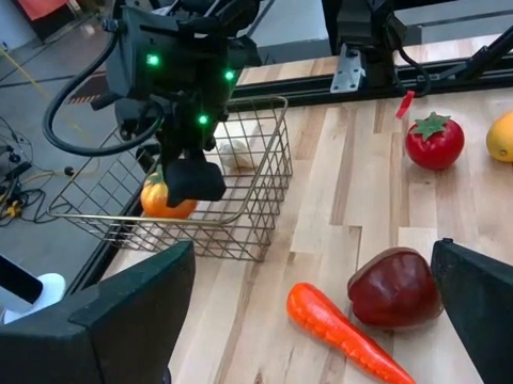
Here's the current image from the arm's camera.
### If a spotlight sweeping sideways lit the red tomato at pixel <434, 142> first and then the orange carrot at pixel <315, 313>, which way was it moving, left or right?
left

### If this image loads line by line from the bottom up, which of the orange carrot at pixel <315, 313> or the red tomato at pixel <434, 142> appears on screen first?
the orange carrot

### In image pixels, stepping by dx = x of the red tomato at pixel <434, 142> minus x of the orange carrot at pixel <315, 313> moves you which way, left or right?
right

### Someone directly in front of the camera, looking back at it, wants to face the dark red apple at pixel <393, 294>. Should they turn left or right?
left

### If this photo were printed as a transparency, would the dark red apple at pixel <393, 294> appear on the left or right when viewed face-down?
left

